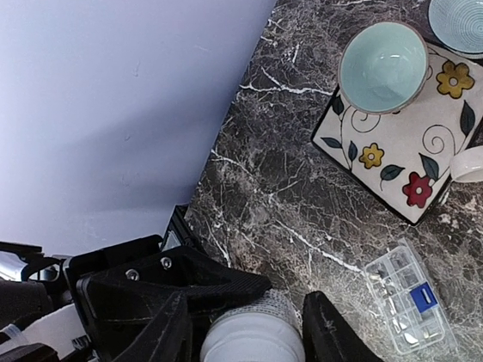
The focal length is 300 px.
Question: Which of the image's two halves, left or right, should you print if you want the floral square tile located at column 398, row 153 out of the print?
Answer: Left

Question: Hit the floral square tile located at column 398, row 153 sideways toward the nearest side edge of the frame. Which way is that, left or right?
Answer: Right

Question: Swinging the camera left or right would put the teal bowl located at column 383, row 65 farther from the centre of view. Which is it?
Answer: Left

